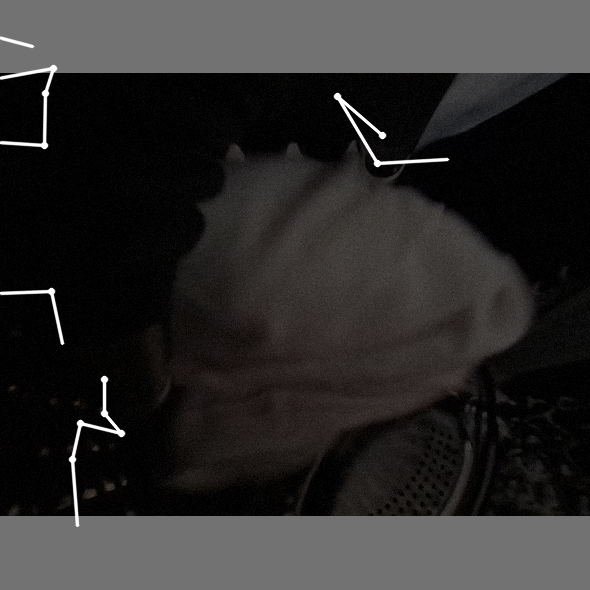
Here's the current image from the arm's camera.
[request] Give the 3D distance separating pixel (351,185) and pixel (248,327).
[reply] 4.6 cm
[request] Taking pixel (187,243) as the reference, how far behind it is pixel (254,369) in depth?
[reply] 2.1 cm
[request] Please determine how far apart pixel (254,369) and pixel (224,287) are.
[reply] 2.5 cm
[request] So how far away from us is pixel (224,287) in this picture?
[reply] 7.4 cm
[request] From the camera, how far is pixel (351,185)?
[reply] 7.7 cm
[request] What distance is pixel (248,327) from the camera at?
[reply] 7.7 cm
